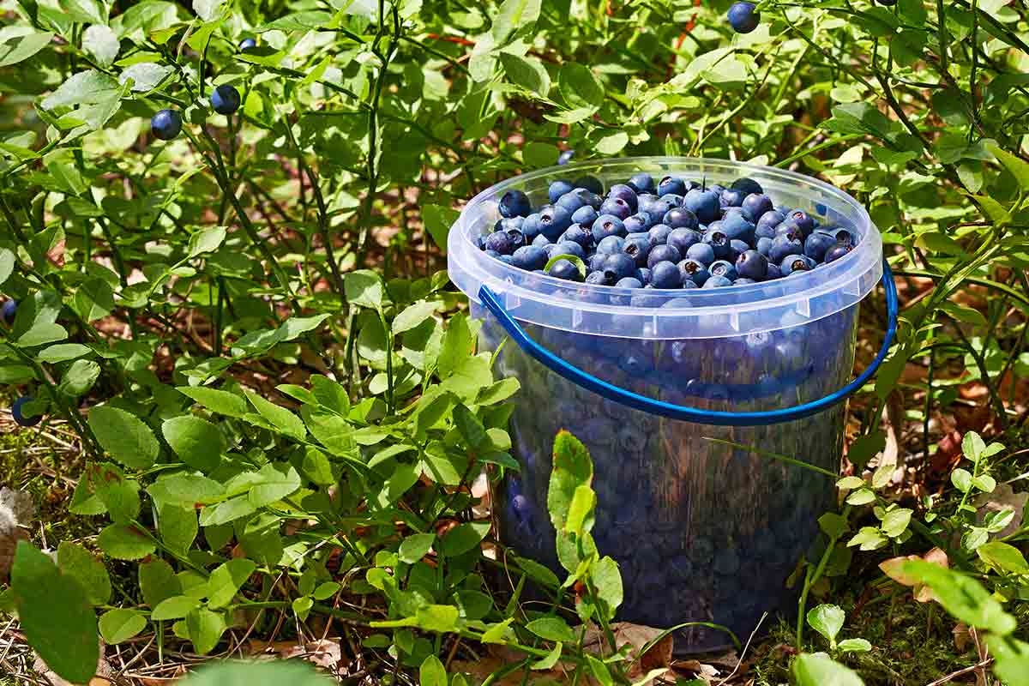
> Depth estimate for the pile of blueberry, please.
A. 21 inches
B. 36 inches
C. 101 inches
D. 60 inches
A. 21 inches
> What's the camera's distance to the clear plastic bucket?
A. 20 inches
B. 12 inches
A. 20 inches
> Is the blue wire handle seen at <695, 412> in excess of 10 inches from the lens?
A. No
B. Yes
B. Yes
